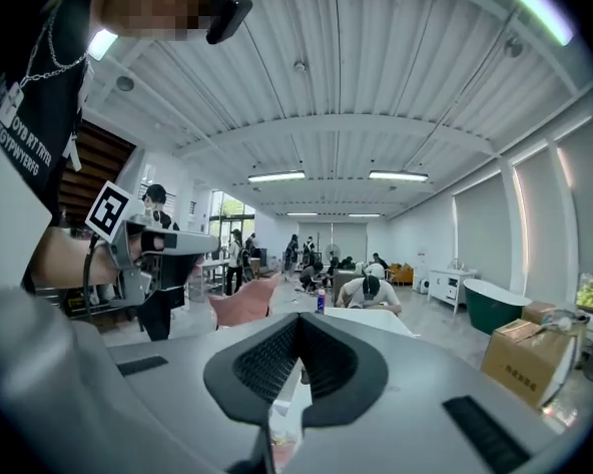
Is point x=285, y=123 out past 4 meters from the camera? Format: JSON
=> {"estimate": false}
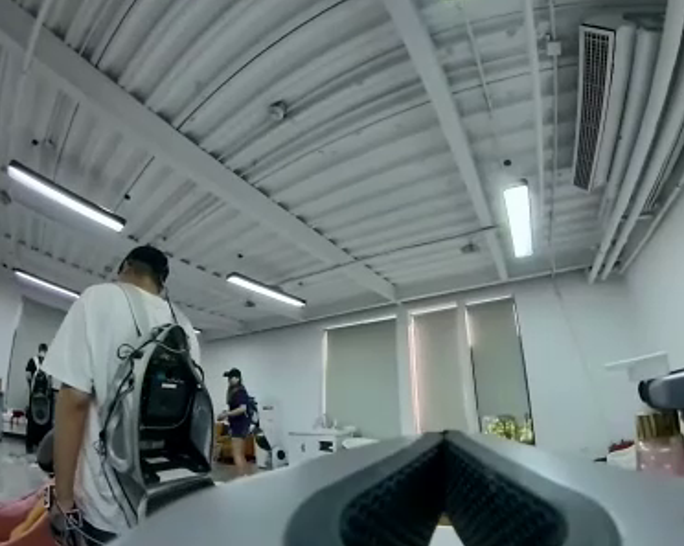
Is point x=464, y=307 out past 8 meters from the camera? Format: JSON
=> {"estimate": false}
